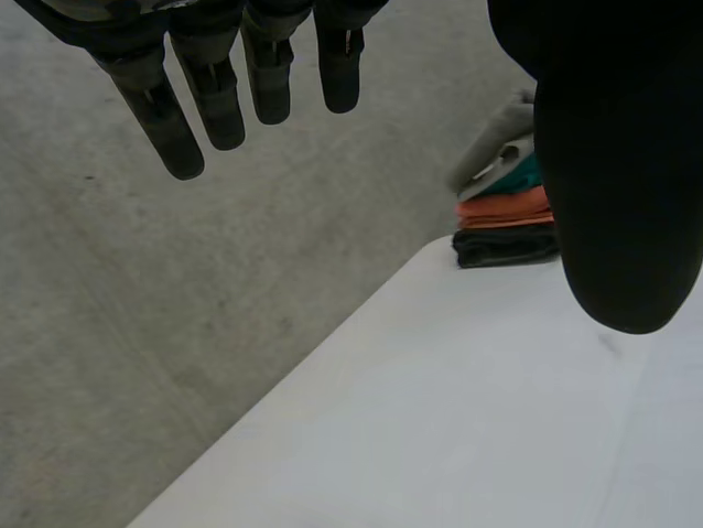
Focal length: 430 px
Input: The spot at pixel (443, 36) or the spot at pixel (298, 333), farther from camera?
Output: spot at pixel (443, 36)
Input: Please report the distance between the lens and the spot at pixel (105, 98). Use mm. Number only.
Output: 637
Input: Determine whether the spot at pixel (235, 235) or the spot at pixel (682, 308) is closer to the camera.
Output: spot at pixel (682, 308)
